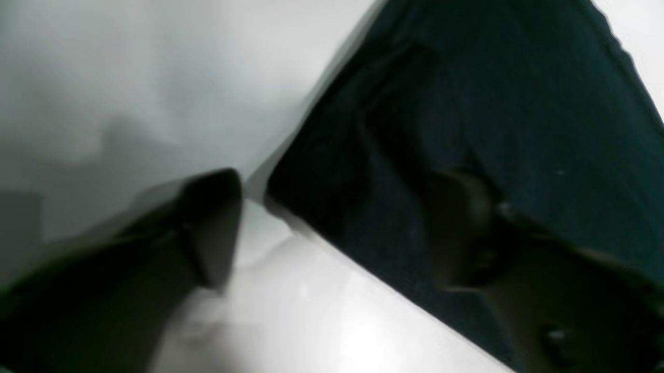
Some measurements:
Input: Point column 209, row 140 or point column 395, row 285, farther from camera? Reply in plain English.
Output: The farther one is point column 395, row 285.
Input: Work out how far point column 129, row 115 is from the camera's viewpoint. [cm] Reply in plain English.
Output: 12.1 cm or so.
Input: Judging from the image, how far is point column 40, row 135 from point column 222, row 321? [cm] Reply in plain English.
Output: It's about 10.5 cm.
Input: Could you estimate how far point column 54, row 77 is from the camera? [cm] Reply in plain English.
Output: I'd say 10.9 cm.
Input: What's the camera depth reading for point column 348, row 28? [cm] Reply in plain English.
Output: It's about 16.2 cm away.
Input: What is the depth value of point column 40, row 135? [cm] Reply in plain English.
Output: About 10.9 cm from the camera.
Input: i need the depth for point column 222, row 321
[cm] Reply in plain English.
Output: Its depth is about 12.6 cm.
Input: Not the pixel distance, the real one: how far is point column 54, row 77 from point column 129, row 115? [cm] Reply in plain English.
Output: Roughly 2.8 cm in a straight line.
